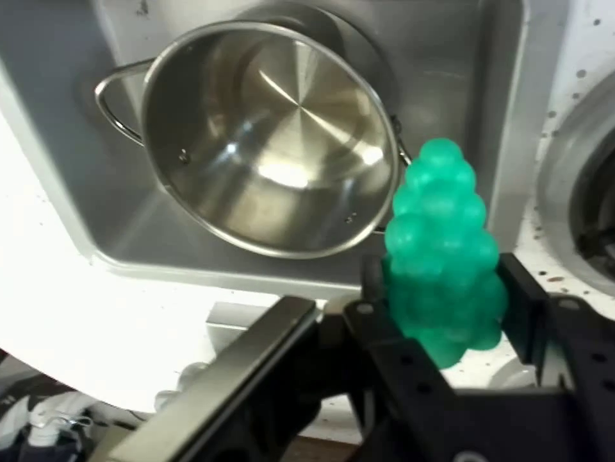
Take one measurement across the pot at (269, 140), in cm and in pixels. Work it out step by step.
True span ≈ 13.2 cm
Edge pixels: (180, 203), (370, 44)
Span in pixels = √((370 − 180)² + (203 − 44)²) = 248 px
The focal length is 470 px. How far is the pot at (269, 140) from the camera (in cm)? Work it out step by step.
Distance = focal length × true span / span in pixels = 470 × 13.2 / 248 = 25.0 cm
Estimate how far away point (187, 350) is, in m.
0.358
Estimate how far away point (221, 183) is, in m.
0.272
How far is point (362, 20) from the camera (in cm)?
23.6
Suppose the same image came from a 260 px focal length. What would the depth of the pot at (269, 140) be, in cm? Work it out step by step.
Distance = focal length × true span / span in pixels = 260 × 13.2 / 248 = 13.8 cm
